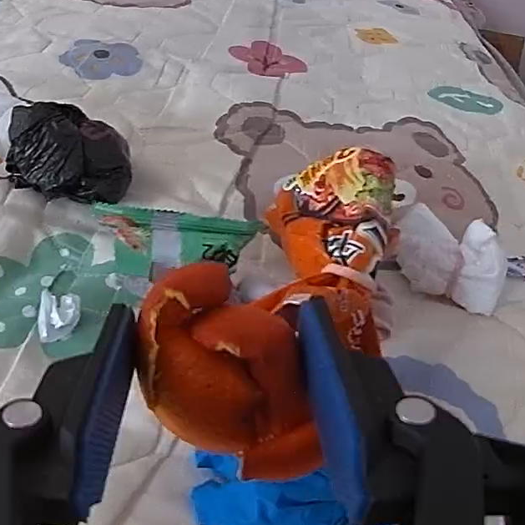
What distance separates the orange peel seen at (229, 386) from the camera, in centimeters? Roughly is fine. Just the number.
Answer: 10
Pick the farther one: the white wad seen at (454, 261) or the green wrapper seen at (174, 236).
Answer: white wad
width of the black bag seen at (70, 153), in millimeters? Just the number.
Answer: 75
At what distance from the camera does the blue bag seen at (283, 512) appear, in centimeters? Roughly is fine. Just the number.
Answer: 16
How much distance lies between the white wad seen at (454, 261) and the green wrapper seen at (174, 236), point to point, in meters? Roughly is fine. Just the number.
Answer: 0.17
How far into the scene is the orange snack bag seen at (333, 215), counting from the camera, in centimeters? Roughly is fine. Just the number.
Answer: 26
